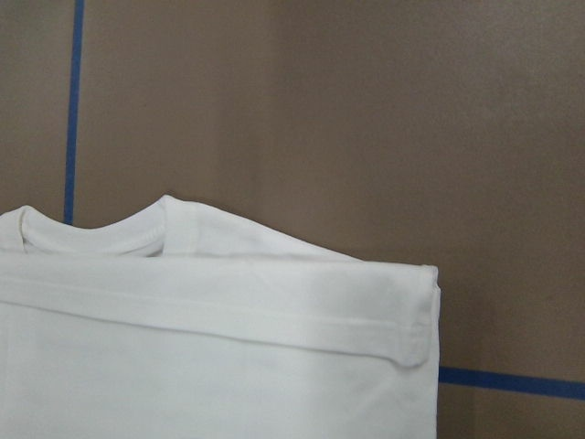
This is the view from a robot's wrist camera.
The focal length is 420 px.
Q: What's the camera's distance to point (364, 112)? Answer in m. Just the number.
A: 0.287
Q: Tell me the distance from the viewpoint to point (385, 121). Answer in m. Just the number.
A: 0.282
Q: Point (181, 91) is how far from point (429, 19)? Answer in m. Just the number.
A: 0.189
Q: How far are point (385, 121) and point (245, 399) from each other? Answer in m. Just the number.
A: 0.215
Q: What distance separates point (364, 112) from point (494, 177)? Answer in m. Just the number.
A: 0.093
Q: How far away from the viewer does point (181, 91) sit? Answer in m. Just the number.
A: 0.334
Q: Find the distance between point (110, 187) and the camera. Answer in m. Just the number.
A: 0.350
